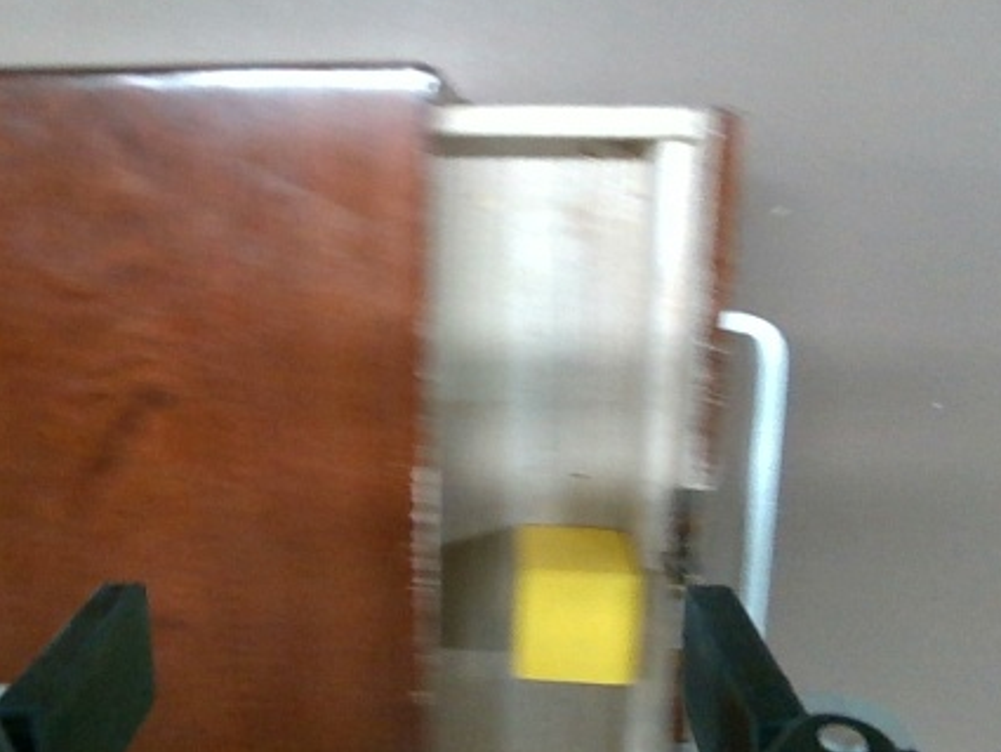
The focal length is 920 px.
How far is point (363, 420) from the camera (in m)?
0.324
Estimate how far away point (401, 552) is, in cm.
33.2
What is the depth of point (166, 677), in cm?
35.2
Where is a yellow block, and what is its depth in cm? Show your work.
Location: (580, 583)
Edges: (575, 683), (580, 528)
Apparent size = √((580 - 575)² + (683 - 528)²) = 155 px
Real size ≈ 6.4 cm
Distance from the camera = focal length · real size / apparent size = 920 · 6.4 / 155 = 38.0 cm
